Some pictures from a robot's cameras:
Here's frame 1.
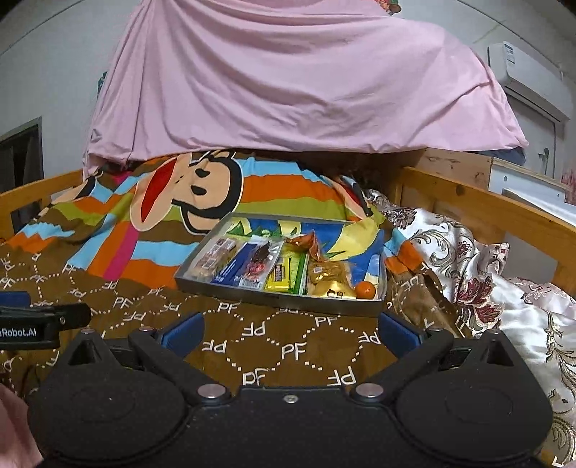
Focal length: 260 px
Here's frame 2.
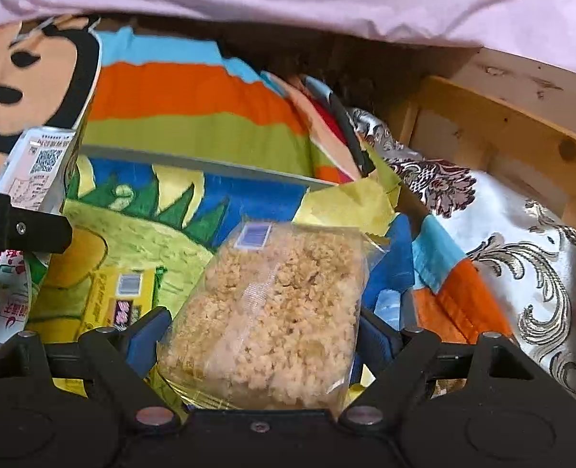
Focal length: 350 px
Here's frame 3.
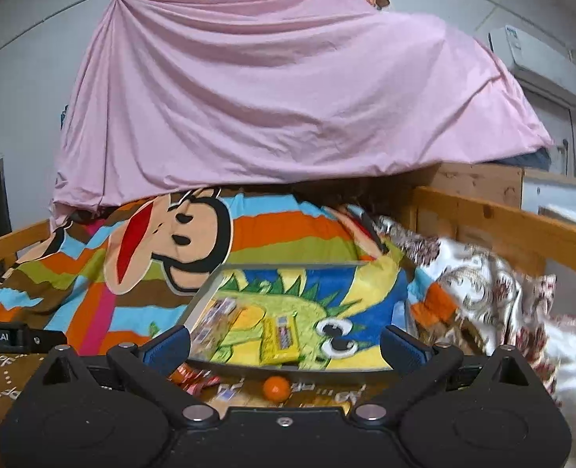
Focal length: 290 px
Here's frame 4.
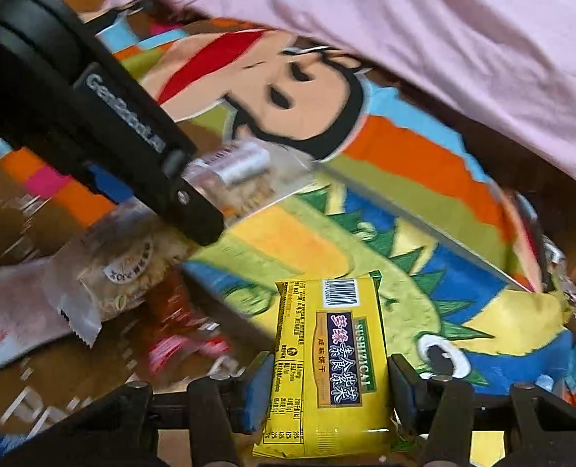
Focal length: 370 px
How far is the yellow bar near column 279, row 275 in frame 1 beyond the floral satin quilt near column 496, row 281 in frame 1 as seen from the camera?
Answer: about 20.1 centimeters
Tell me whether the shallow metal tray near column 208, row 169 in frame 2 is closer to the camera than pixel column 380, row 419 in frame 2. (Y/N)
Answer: N
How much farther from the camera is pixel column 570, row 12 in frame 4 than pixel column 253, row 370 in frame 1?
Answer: 13.4 centimeters
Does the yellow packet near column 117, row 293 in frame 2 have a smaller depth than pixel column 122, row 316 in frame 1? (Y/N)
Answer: Y
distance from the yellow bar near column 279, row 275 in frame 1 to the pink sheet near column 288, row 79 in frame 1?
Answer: about 59.5 centimeters
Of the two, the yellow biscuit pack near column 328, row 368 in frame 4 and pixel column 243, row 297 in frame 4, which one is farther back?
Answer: pixel column 243, row 297 in frame 4
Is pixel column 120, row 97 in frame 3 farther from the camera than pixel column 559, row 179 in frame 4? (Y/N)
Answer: Y
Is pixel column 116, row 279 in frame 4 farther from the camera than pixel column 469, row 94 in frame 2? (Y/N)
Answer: N
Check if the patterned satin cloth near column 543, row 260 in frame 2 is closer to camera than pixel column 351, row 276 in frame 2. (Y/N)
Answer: N
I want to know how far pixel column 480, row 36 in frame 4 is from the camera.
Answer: about 50.1 centimeters
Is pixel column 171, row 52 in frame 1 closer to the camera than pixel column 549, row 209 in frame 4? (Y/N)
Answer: N
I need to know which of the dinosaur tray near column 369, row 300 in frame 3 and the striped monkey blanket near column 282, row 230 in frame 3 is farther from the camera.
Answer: the striped monkey blanket
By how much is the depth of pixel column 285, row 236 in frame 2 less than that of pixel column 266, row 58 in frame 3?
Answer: 55.3 centimeters
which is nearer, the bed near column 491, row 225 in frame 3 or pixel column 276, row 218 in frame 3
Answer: the bed near column 491, row 225 in frame 3
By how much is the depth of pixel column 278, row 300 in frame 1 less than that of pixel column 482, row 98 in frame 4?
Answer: 11.7 centimeters
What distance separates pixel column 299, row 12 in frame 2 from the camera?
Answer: about 42.1 centimeters
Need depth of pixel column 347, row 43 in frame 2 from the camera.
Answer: about 70.4 centimeters
